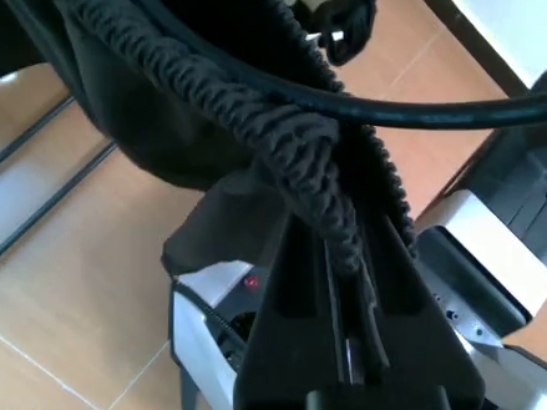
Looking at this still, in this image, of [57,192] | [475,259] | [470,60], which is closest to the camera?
[475,259]

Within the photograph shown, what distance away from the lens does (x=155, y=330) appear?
1.172 metres

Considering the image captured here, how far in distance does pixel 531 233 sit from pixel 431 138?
111.0 cm

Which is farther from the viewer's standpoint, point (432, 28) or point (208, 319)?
point (432, 28)

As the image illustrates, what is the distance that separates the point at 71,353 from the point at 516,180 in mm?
1136

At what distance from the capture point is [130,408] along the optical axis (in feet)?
3.727

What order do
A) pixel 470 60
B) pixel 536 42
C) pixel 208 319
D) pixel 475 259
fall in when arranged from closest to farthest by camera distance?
pixel 475 259, pixel 208 319, pixel 536 42, pixel 470 60

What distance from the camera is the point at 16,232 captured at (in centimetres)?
110.1

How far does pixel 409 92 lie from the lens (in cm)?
145.5

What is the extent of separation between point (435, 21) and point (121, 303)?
145.7 centimetres

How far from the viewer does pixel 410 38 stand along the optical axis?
1475 mm

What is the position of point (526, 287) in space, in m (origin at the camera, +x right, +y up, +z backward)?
(0.263, -0.086, -0.406)

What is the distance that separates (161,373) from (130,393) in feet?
0.302

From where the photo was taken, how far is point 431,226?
1.334 feet

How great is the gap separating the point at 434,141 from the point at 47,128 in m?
1.228

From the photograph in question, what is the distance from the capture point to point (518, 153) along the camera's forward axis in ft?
1.392

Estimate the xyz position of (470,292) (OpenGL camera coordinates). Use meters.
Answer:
(0.205, -0.091, -0.411)

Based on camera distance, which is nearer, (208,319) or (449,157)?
(208,319)

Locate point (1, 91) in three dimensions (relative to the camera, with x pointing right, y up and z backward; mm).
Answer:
(-712, 298, -1129)

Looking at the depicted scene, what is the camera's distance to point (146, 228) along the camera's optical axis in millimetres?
1194

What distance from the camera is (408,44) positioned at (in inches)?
57.95

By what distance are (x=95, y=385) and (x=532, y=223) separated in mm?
1131
